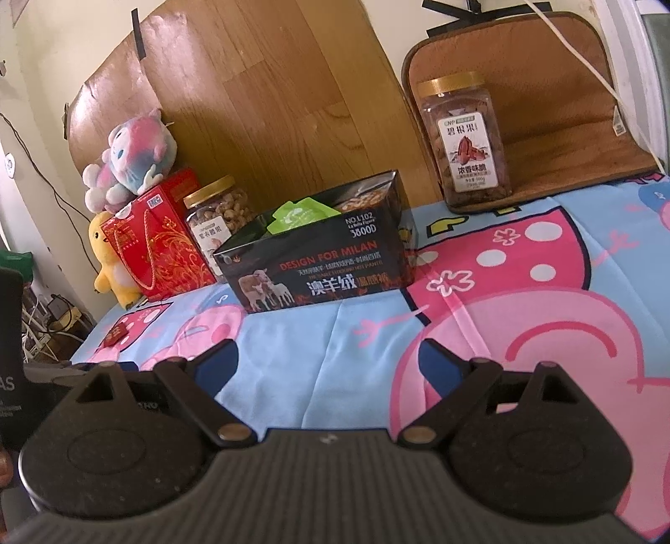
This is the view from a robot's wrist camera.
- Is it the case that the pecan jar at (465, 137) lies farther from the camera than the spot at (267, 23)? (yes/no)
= no
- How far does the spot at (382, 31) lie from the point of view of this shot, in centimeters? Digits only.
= 36
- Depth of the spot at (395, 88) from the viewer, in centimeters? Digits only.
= 40
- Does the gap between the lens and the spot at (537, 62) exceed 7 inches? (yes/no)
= yes
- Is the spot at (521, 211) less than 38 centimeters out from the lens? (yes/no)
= yes
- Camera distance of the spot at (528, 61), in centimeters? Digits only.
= 31
